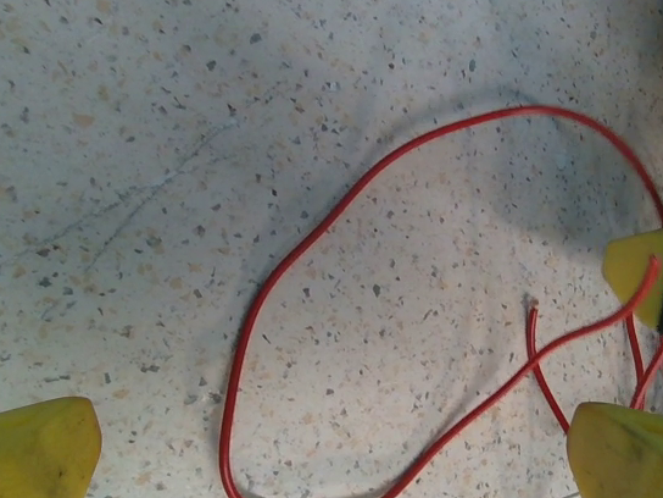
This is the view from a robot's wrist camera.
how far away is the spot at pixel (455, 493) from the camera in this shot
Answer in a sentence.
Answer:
Looking through the camera, the spot at pixel (455, 493) is about 18.5 centimeters away.
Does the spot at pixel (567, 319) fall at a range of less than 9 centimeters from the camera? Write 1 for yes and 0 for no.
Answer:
0
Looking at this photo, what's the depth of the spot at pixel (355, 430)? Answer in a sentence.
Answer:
The depth of the spot at pixel (355, 430) is 16.8 centimeters.
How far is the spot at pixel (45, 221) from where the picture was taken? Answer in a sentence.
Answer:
The distance from the camera to the spot at pixel (45, 221) is 12.9 centimeters.
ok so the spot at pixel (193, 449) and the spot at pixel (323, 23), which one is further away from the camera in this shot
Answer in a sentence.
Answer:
Of the spot at pixel (193, 449) and the spot at pixel (323, 23), the camera is farther from the spot at pixel (323, 23).
